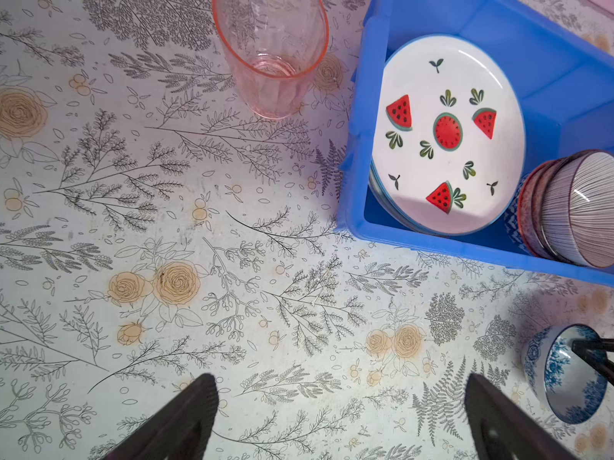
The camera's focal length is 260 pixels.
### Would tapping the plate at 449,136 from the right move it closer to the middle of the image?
yes

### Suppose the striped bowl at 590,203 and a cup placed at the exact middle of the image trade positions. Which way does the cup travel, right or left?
right

